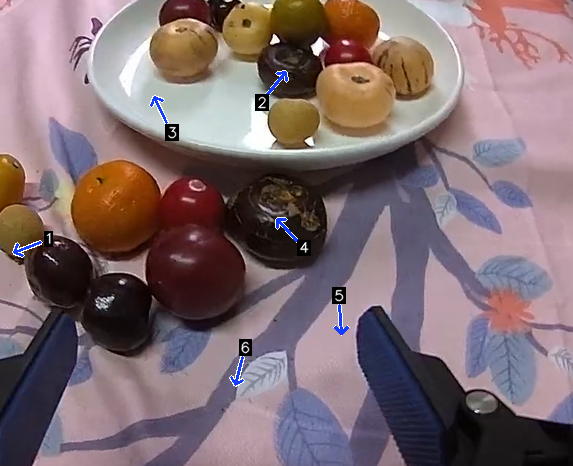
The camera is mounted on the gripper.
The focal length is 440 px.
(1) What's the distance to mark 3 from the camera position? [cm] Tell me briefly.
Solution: Roughly 26.7 cm.
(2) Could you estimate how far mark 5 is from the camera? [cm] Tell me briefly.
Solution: About 18.6 cm from the camera.
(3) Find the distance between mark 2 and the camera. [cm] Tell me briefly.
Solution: It's 25.9 cm away.
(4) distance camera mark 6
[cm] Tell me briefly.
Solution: Somewhere near 16.9 cm.
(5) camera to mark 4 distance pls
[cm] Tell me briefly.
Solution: Approximately 19.2 cm.
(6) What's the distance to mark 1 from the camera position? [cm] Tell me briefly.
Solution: Depth: 18.8 cm.
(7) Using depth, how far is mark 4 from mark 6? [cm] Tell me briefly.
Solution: roughly 7.2 cm
